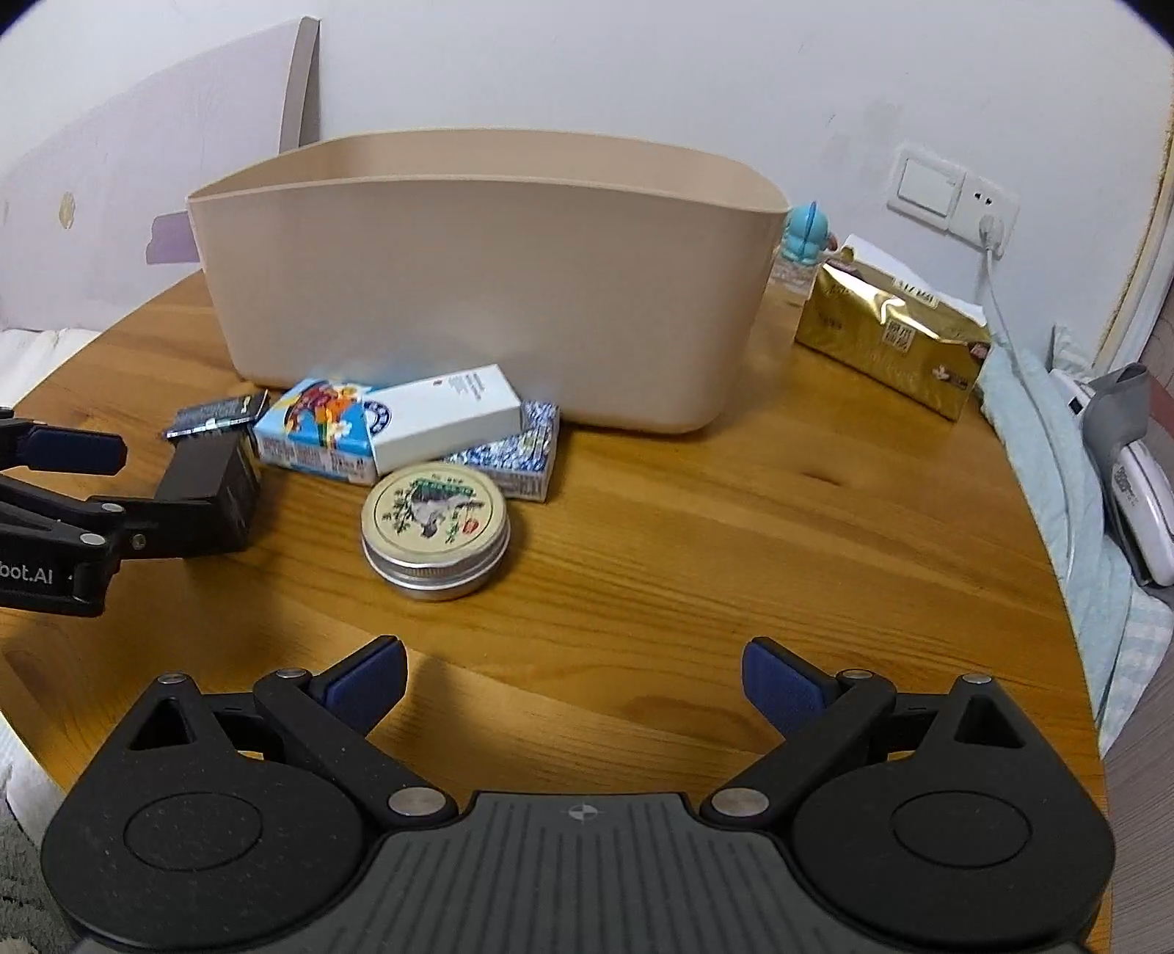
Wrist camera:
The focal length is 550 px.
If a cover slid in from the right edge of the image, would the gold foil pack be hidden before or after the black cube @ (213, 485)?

before

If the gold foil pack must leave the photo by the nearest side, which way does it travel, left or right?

right

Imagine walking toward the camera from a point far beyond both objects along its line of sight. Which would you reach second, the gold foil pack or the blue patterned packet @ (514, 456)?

the blue patterned packet

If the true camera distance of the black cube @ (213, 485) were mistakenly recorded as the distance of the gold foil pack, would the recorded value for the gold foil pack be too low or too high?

too low

